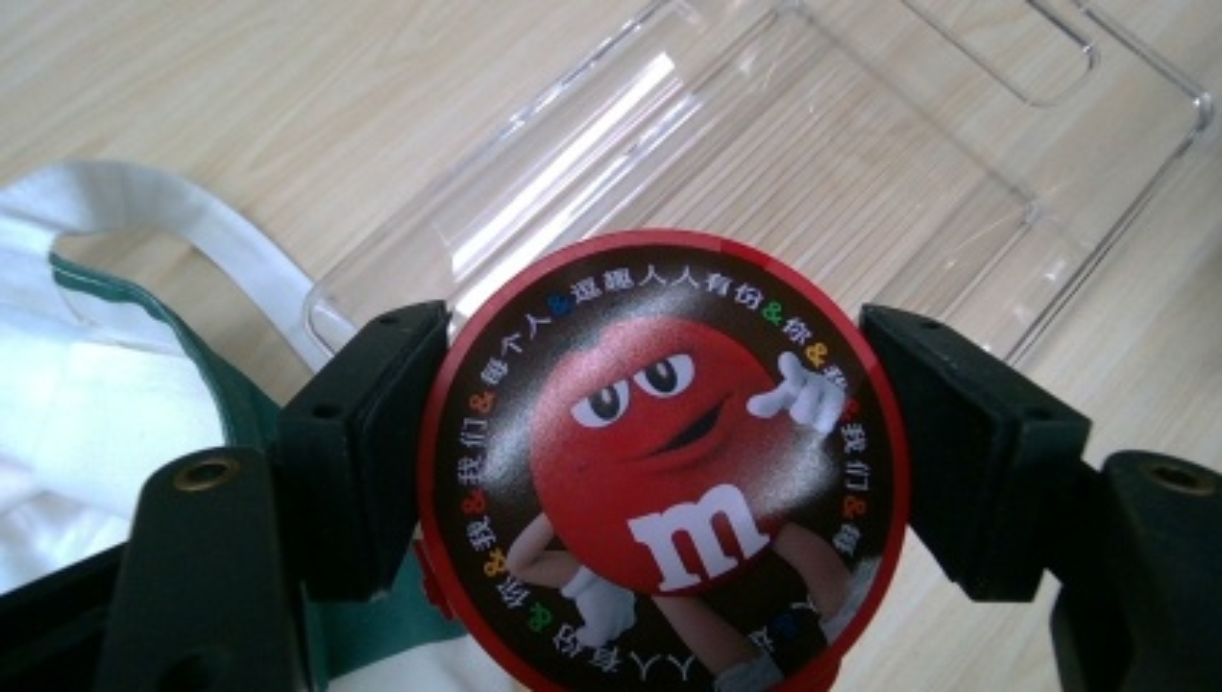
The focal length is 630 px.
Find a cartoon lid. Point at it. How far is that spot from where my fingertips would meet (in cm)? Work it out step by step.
Where the fingertips would meet: at (666, 357), depth ~ 11.2 cm
Cartoon lid: at (664, 457), depth ~ 7.1 cm
Ahead = object depth - fingertip depth = 7.1 - 11.2 = -4.1 cm
Right of the fingertips ~ -0.4 cm
Down from the fingertips ~ 1.1 cm
Total distance = sqrt(ahead**2 + right**2 + down**2) = sqrt((-4.1)**2 + (-0.4)**2 + 1.1**2) = 4.3 cm
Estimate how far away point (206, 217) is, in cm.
25.4
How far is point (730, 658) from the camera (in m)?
0.069
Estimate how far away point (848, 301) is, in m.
0.264
